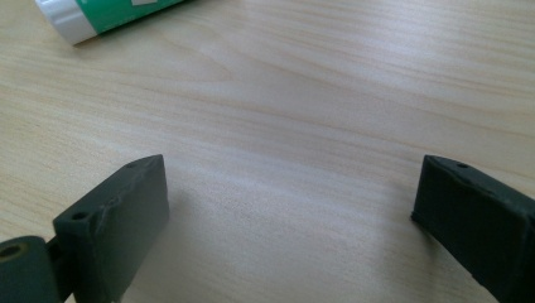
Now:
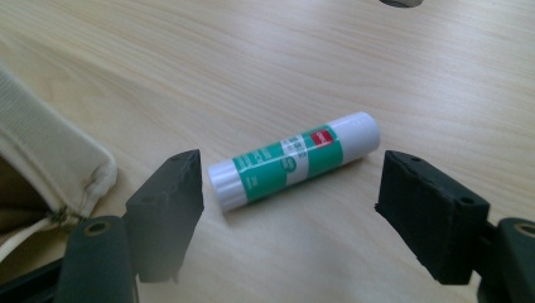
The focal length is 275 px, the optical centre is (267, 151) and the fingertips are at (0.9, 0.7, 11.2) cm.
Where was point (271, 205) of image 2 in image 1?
[127, 35]
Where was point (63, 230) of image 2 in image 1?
out of view
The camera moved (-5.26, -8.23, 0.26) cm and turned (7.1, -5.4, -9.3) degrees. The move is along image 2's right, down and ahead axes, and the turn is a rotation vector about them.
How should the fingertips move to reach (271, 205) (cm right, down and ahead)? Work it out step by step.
Same point in image 1: (127, 35)
Lens distortion: small
With the camera's turn undone = (127, 35) rotated by (-7.1, 5.4, 9.3) degrees = (180, 60)
Parallax in y = 60 - 205 = -145 px
Pixels from centre = 60 - 151 = -91 px
Depth = (focal length * move down - pixels from centre * move ahead) / parallax = (275 * (-8.23) - (-91) * 0.26) / (-145) = (-2263.25 - (-23.66)) / (-145) = -2239.59 / (-145) = 15.4 cm
Right of the camera = (x - centre x) * depth / focal length = (271 - 267) * 15.4 / 275 = 0.2 cm
Down from the camera = (y - centre y) * depth / focal length = (205 - 151) * 15.4 / 275 = 3.0 cm
From the fingertips = (right, down, depth) - fingertips = (0.2, 3.0, 15.4) - (0.9, 0.7, 11.2) = (-0.7, 2.3, 4.2) cm
Would closing now pinch that exact spot? no
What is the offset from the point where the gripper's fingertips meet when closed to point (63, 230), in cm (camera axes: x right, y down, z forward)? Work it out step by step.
Same point in image 1: out of view, so can't triangulate
Depth: about 14.4 cm
Right of the camera = (x - centre x) * depth / focal length = (63 - 267) * 14.4 / 275 = -10.7 cm
Down from the camera = (y - centre y) * depth / focal length = (230 - 151) * 14.4 / 275 = 4.1 cm
From the fingertips = (right, down, depth) - fingertips = (-10.7, 4.1, 14.4) - (0.9, 0.7, 11.2) = (-11.6, 3.4, 3.2) cm
Would closing now pinch that exact spot? no
